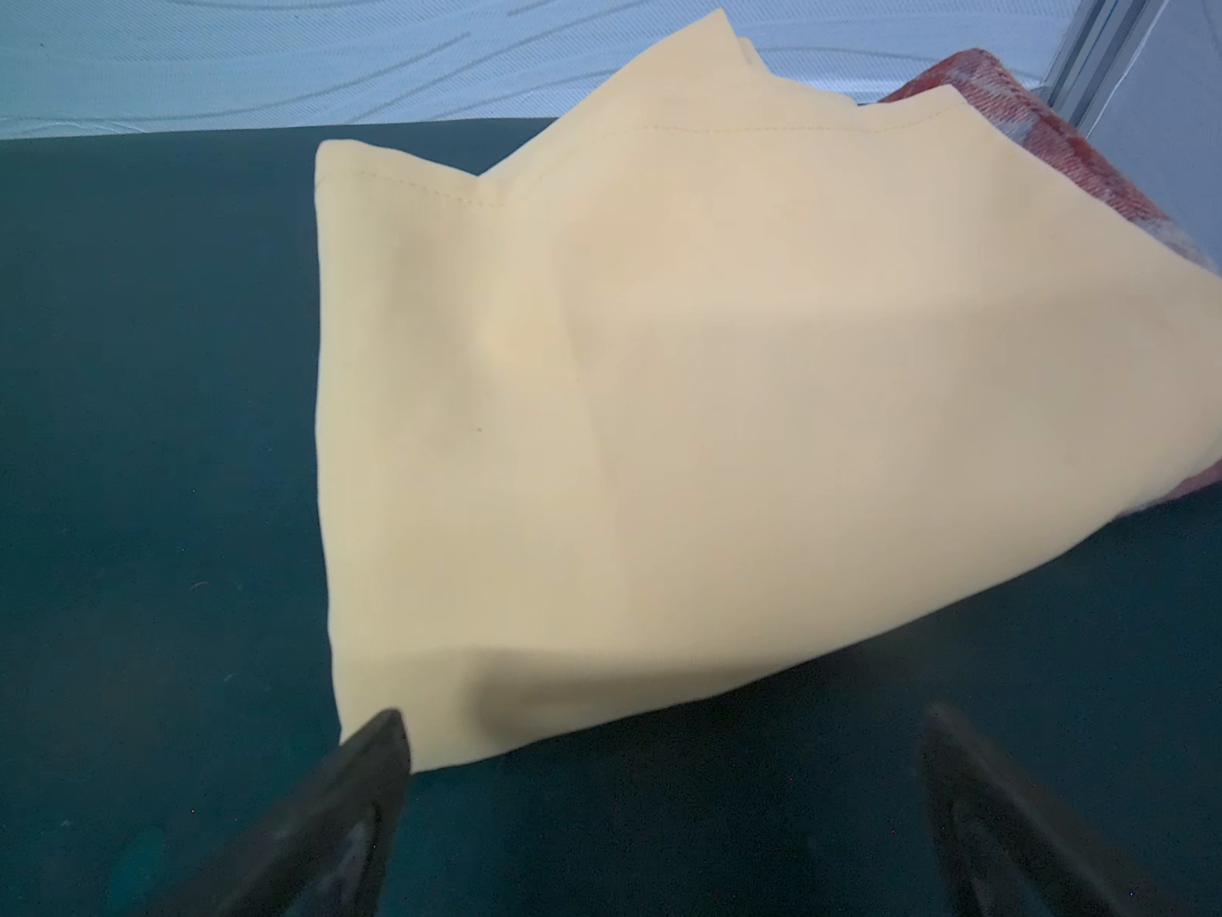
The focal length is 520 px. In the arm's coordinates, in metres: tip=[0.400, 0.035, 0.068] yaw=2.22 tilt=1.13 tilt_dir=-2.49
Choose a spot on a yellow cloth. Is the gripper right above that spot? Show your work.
Yellow cloth: at (754, 371)
Spot straight below the gripper: (656, 782)
Error right in the picture ≈ 0.030 m
Error up in the picture ≈ 0.085 m
Picture right, in the arm's axes = (cos(yaw), sin(yaw)) = (cos(2.22), sin(2.22)) = (-0.605, 0.797)
Picture up, in the arm's axes = (-sin(yaw), cos(yaw)) = (-0.797, -0.605)
Move = error right × picture right + error up × picture up = 0.030 × (-0.605, 0.797) + 0.085 × (-0.797, -0.605) = (-0.086, -0.028) m
Target = tip + move = (0.400, 0.035) + (-0.086, -0.028) = (0.314, 0.007) m
Length of the move = √((-0.086)² + (-0.028)²) = 0.090 m
Lined up (within 0.02 m)? 0.090 ≥ 0.02, so no
